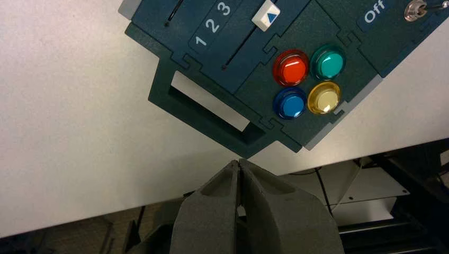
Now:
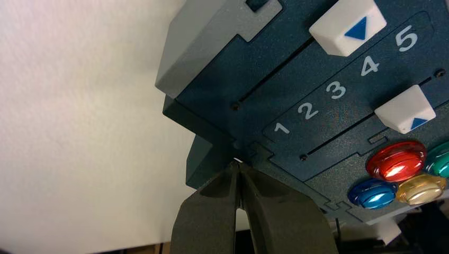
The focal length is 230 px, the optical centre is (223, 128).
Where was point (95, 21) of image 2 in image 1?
out of view
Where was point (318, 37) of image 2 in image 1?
out of view
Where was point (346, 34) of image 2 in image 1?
out of view
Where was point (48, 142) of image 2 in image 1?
[42, 9]
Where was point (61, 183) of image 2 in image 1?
[45, 73]
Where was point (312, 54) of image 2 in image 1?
out of view
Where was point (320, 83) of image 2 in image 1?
moved
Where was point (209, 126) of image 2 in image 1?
moved
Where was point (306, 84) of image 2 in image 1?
moved
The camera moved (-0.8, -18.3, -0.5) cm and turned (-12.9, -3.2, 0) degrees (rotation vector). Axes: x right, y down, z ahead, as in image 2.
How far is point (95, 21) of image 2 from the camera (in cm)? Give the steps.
Same point in image 1: out of view, so can't triangulate
Depth ~ 14.5 cm
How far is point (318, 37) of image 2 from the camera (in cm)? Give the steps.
Same point in image 1: out of view, so can't triangulate
Depth ~ 7.6 cm
